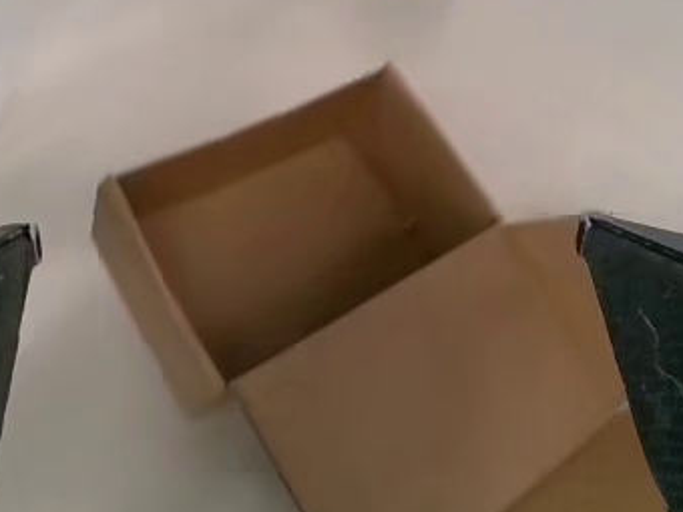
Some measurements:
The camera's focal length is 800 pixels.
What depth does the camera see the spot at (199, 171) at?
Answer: 13.1 inches
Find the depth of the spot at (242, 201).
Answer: 14.0 inches
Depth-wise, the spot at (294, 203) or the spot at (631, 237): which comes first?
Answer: the spot at (631, 237)
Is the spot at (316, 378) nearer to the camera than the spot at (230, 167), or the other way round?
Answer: the spot at (316, 378)
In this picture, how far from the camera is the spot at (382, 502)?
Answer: 10.2 inches
